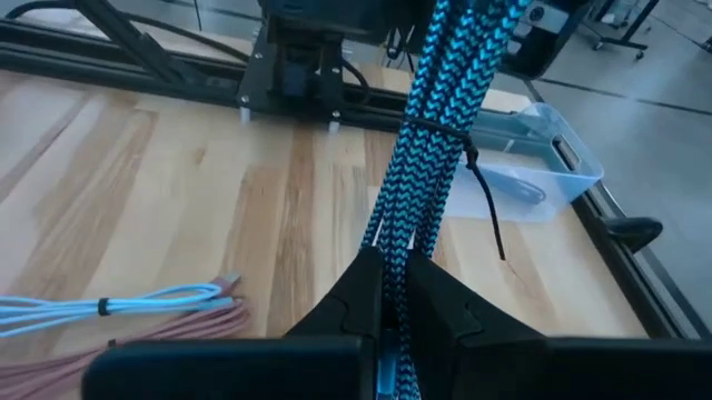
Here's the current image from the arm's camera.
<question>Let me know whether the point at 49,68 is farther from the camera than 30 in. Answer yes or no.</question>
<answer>no</answer>
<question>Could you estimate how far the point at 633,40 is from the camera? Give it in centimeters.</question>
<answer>421.5 cm</answer>
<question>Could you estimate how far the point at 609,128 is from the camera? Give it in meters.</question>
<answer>2.678 m</answer>
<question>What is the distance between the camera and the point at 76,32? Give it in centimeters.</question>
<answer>43.7 cm</answer>
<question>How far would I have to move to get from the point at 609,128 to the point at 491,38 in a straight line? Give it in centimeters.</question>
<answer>322.9 cm</answer>
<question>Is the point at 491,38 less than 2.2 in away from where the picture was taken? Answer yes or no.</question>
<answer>no</answer>
